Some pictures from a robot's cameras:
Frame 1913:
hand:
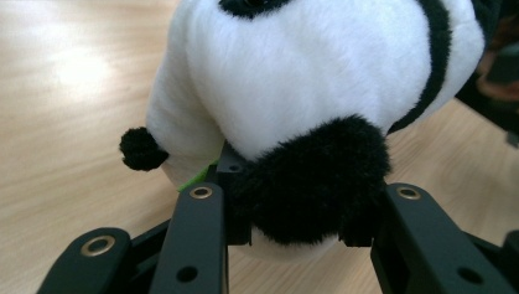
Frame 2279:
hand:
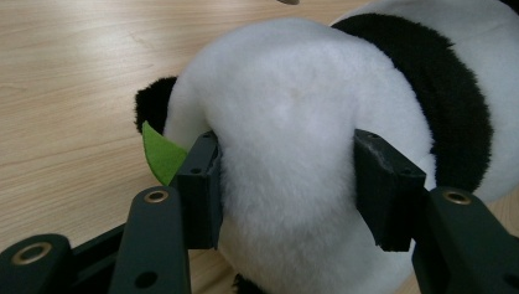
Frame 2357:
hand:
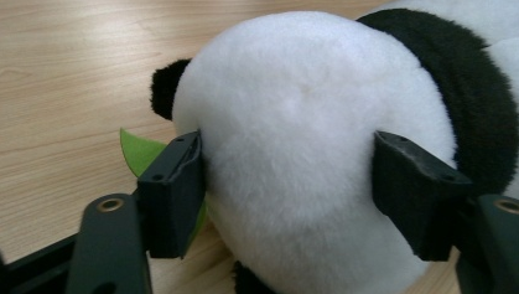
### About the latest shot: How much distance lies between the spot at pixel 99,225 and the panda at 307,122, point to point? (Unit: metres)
0.072 m

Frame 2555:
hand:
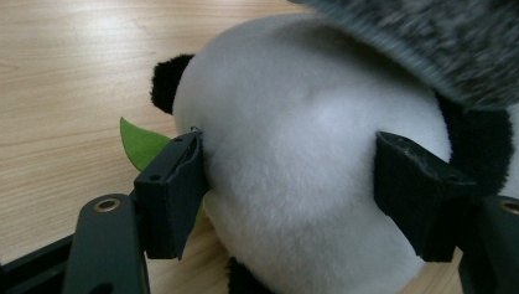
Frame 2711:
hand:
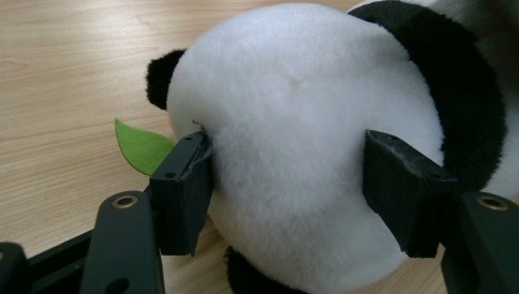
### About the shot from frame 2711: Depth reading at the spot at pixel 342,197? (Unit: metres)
0.091 m

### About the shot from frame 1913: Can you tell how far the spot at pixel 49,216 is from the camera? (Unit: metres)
0.170 m

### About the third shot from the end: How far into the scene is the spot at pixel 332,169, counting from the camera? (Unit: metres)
0.088 m

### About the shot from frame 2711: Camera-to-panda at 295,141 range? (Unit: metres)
0.101 m

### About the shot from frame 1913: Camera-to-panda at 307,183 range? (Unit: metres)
0.073 m

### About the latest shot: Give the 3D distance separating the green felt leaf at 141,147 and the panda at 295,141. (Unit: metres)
0.114 m

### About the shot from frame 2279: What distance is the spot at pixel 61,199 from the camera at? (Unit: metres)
0.150 m

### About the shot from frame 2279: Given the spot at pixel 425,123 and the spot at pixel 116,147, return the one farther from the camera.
the spot at pixel 116,147

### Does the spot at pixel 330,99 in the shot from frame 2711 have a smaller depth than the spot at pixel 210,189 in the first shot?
no

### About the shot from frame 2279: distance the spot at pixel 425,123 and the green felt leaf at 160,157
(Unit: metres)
0.110 m

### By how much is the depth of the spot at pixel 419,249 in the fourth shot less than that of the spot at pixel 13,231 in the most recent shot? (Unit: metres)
0.059 m

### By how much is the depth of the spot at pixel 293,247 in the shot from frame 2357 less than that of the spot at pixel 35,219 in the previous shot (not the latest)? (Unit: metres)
0.040 m

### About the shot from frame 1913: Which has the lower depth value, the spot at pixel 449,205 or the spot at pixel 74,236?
the spot at pixel 74,236

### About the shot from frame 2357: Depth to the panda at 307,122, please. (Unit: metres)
0.099 m

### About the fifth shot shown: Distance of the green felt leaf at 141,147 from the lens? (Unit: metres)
0.173 m

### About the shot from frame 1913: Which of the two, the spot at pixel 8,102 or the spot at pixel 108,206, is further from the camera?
the spot at pixel 8,102

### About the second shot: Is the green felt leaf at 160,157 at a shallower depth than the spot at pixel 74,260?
no

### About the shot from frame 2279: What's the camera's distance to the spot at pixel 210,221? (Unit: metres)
0.079 m

